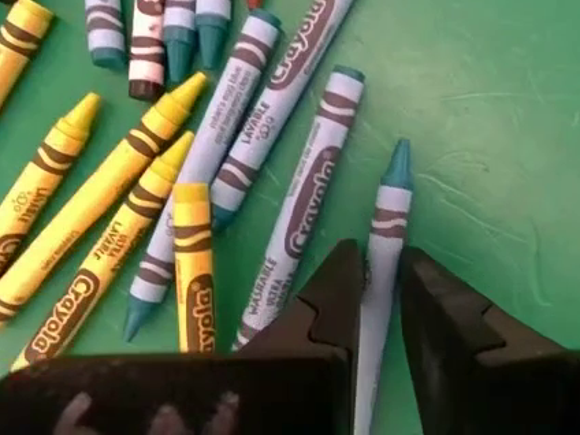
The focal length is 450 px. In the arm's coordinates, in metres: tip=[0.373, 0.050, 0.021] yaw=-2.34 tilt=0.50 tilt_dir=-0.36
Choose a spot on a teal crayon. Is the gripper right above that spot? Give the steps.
Teal crayon: pixel (386, 238)
Where the gripper would land: (381, 266)
Gap right in the image ≈ 0.002 m
Gap up in the image ≈ 0.007 m
Image right, in the arm's axes = (cos(yaw), sin(yaw)) = (cos(-2.34), sin(-2.34)) = (-0.696, -0.718)
Image up, in the arm's axes = (-sin(yaw), cos(yaw)) = (0.718, -0.696)
Move = gap right × image right + gap up × image up = 0.002 × (-0.696, -0.718) + 0.007 × (0.718, -0.696) = (0.004, -0.006) m
Goal = tip + move = (0.373, 0.050) + (0.004, -0.006) = (0.377, 0.044) m
Distance to move = √(0.004² + (-0.006)²) = 0.007 m
Lined up (within 0.02 m)? 0.007 < 0.02, so yes
